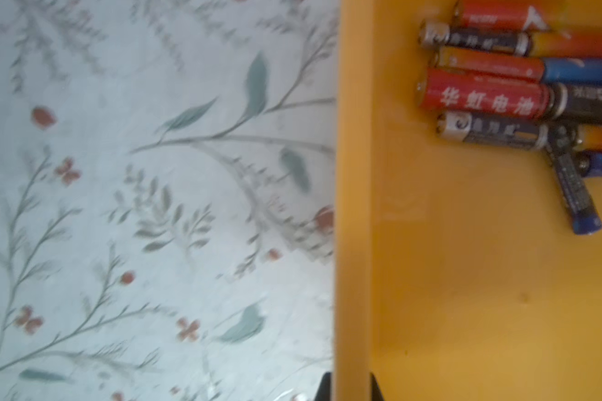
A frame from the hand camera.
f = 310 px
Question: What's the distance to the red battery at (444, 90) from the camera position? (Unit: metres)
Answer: I'd estimate 0.118m.

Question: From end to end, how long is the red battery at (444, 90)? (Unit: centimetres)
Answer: Looks like 5.2cm.

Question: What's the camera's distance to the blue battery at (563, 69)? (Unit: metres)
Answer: It's about 0.121m away.

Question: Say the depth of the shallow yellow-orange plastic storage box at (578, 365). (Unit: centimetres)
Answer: Its depth is about 13.5cm.

